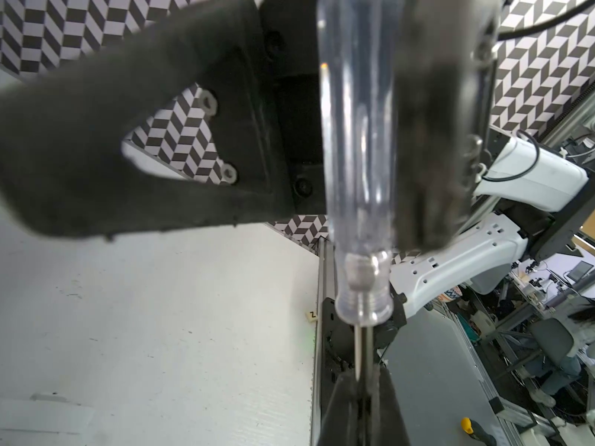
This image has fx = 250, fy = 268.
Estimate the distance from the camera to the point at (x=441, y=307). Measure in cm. 73.4 cm.
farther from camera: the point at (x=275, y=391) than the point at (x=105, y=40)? No.
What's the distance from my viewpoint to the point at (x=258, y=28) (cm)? 8.3 cm.
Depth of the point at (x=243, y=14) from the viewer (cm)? 8.0 cm.
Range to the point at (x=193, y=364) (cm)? 28.7 cm.
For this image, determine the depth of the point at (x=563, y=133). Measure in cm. 44.7 cm.
